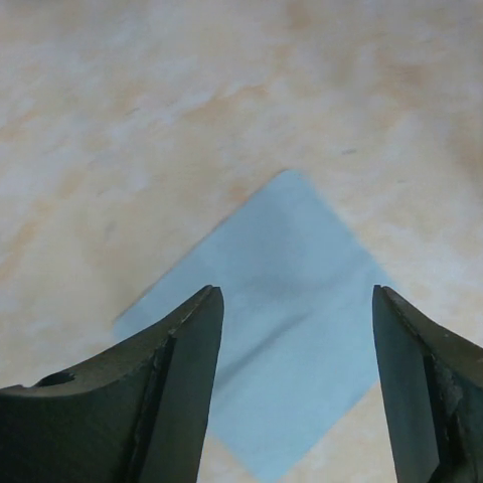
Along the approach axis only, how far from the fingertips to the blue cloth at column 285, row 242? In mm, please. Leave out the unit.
84
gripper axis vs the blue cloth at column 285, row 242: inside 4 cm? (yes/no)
no
